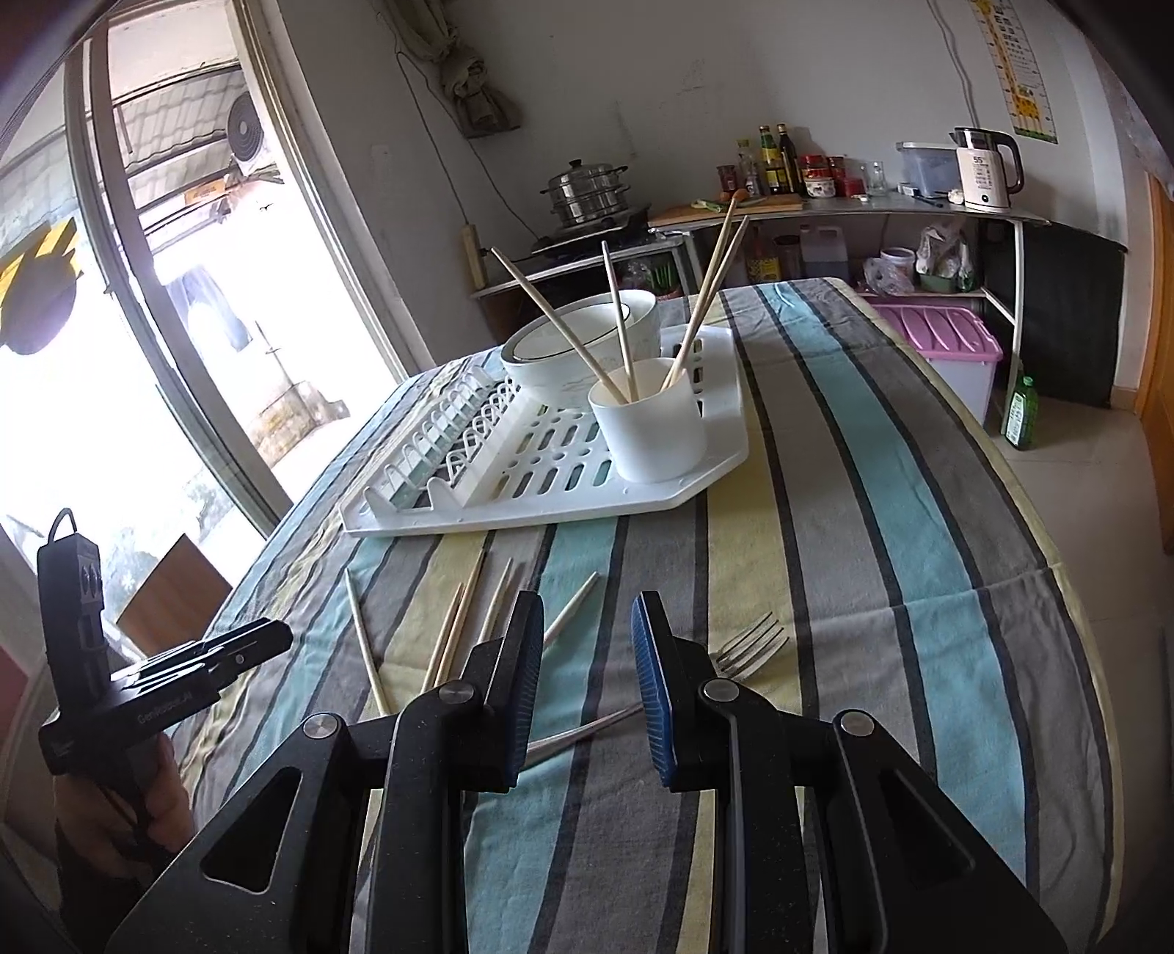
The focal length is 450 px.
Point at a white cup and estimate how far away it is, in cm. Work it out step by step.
Location: (654, 435)
Opposite edges: (605, 439), (697, 403)
Size in the image = √((697 − 605)² + (439 − 403)²) = 99 px
Actual size ≈ 6.3 cm
Depth = focal length × actual size / size in the image = 450 × 6.3 / 99 = 28.6 cm
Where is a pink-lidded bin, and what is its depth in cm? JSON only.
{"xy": [947, 336], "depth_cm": 94.3}
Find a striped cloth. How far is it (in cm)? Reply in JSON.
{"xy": [874, 518], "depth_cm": 22.2}
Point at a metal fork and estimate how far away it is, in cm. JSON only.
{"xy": [756, 643], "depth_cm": 19.6}
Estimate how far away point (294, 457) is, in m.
3.153
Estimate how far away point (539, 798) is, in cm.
17.0
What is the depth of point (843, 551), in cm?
21.6
